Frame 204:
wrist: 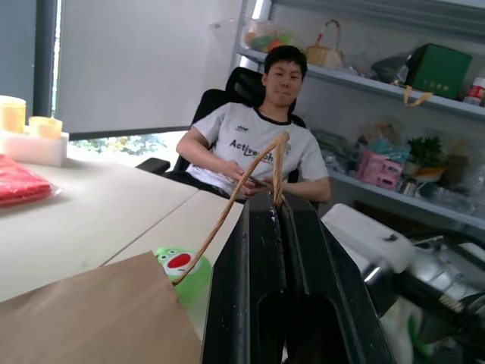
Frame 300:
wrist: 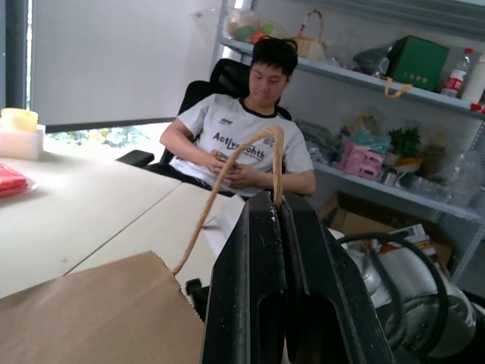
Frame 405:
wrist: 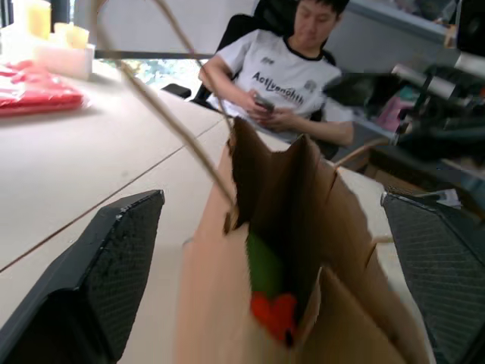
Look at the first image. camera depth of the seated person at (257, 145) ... 1180 mm
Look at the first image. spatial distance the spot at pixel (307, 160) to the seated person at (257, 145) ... 215 mm
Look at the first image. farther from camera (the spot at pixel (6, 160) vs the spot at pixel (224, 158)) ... the spot at pixel (224, 158)
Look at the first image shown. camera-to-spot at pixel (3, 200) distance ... 428 mm
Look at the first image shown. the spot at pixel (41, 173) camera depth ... 574 mm
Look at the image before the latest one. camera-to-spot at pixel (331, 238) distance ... 73 mm
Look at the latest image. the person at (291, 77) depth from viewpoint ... 1135 mm
